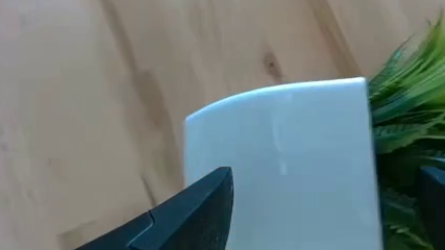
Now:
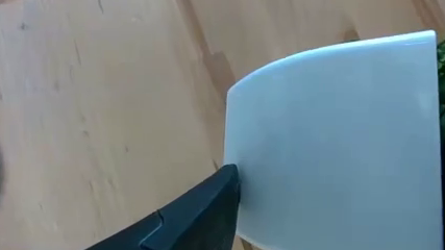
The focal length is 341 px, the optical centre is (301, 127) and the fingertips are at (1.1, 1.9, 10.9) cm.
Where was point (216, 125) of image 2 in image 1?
[145, 141]
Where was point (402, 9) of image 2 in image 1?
[314, 42]
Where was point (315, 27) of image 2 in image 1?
[239, 52]
